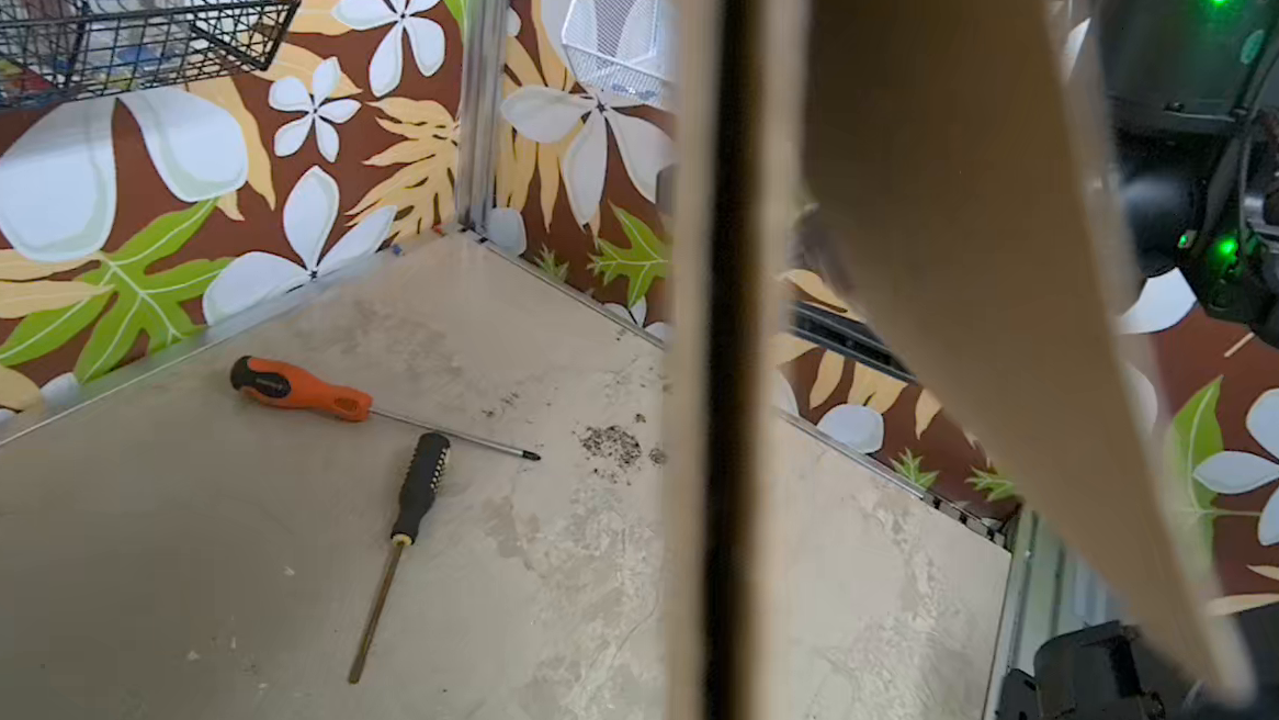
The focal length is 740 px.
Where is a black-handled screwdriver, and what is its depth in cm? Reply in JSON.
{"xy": [427, 463], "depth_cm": 58.4}
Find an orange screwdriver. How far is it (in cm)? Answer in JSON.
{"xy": [281, 385], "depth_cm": 60.6}
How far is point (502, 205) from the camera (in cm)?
95.6
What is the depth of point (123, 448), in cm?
55.4
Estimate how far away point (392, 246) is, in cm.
86.1
